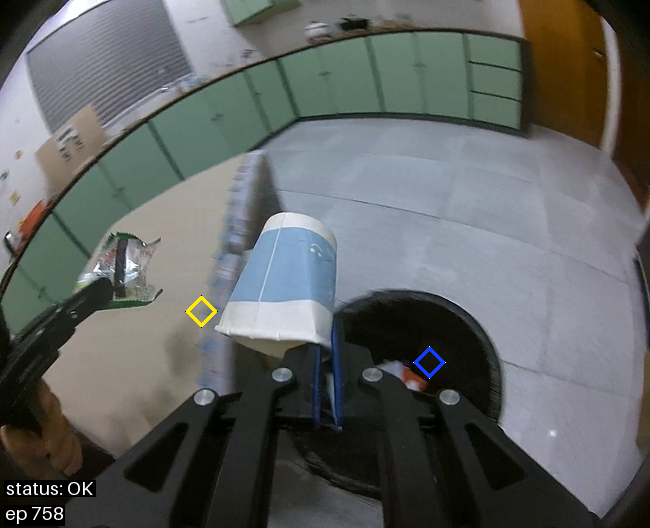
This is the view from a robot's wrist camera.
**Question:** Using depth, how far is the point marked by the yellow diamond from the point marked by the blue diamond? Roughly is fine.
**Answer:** 44 centimeters

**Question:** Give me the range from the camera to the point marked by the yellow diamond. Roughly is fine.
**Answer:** 22 centimeters

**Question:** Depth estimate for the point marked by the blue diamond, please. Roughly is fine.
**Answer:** 46 centimeters

